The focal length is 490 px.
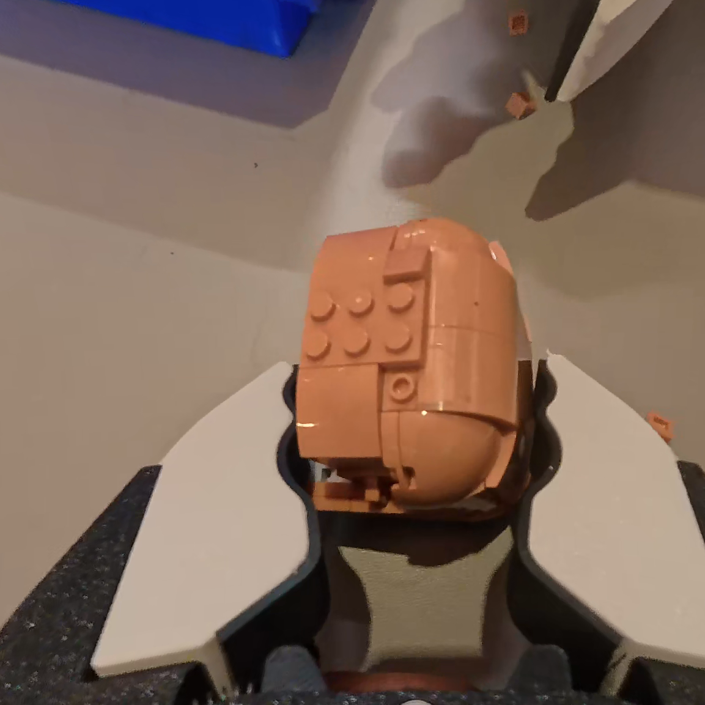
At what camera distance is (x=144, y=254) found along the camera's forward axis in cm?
18.3

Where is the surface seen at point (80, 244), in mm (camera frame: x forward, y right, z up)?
(187, -90, 35)

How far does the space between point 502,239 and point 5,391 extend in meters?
0.167

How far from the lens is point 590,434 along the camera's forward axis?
0.090 m

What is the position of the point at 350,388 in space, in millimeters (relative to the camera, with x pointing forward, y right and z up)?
(90, 0, -7)

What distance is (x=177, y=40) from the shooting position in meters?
0.220

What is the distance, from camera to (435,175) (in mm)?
183

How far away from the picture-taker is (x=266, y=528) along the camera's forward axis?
77 millimetres

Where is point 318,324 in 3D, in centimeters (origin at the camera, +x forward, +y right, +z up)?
(9.9, -0.6, 0.5)

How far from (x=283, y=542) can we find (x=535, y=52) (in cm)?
21.1

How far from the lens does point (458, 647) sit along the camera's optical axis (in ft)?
0.405

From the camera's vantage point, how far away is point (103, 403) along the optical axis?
0.164 metres

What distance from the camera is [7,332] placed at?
0.580 feet

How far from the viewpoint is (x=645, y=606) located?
58 millimetres

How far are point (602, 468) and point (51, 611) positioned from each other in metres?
0.086
